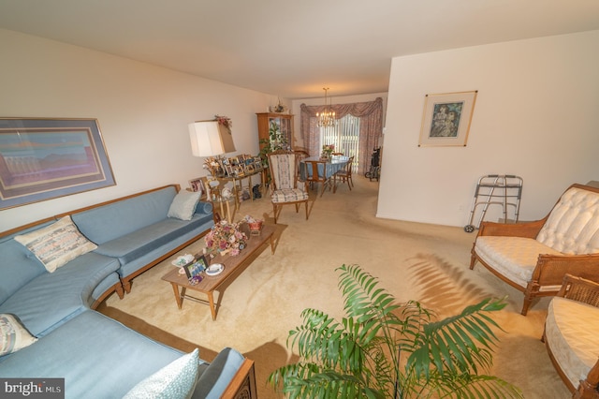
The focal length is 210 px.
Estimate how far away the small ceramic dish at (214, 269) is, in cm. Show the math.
Edge pixels: (205, 272), (224, 267)
True size ≈ 18.0 cm
Size in the image = sqrt((224 - 205)^2 + (272 - 267)^2) = 20 px
Depth = focal length * true size / size in the image = 210 * 18.0 / 20 = 189.0 cm
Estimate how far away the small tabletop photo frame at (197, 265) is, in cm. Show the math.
Edge pixels: (185, 274), (207, 261)
True size ≈ 23.1 cm
Size in the image = sqrt((207 - 185)^2 + (274 - 261)^2) = 26 px
Depth = focal length * true size / size in the image = 210 * 23.1 / 26 = 186.6 cm
